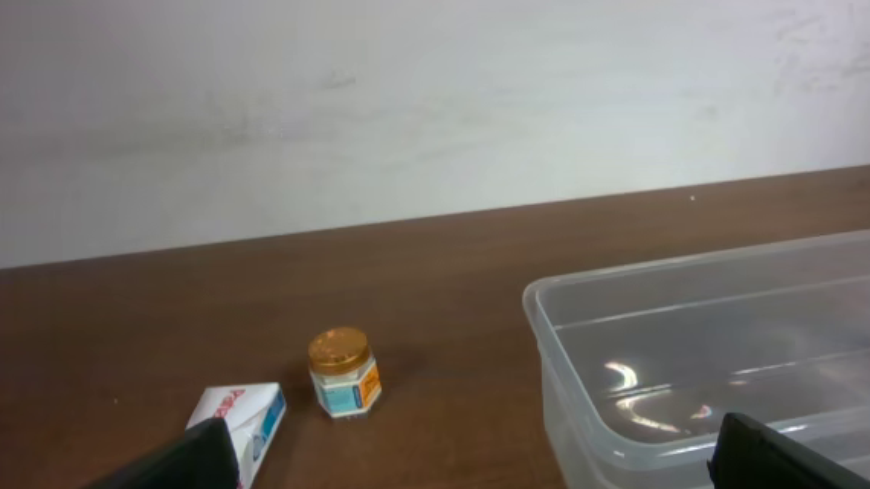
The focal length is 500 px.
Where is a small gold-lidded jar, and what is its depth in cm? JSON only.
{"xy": [344, 372], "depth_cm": 31.8}
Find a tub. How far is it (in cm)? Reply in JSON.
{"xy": [638, 488], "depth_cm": 20.3}
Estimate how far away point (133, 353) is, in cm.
41.5
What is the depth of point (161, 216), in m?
0.576
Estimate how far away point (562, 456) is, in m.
0.284
